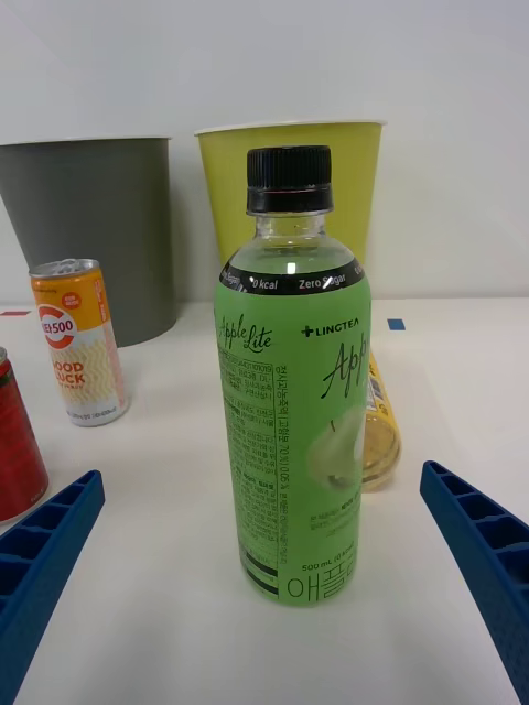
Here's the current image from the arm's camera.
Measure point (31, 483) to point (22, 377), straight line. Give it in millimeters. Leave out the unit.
222
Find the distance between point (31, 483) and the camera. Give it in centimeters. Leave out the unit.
28.1
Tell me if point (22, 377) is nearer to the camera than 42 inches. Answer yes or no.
Yes.
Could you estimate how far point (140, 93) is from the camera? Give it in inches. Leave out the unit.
21.3
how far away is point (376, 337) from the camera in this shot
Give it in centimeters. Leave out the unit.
51.6
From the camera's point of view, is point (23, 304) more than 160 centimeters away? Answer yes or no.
No.
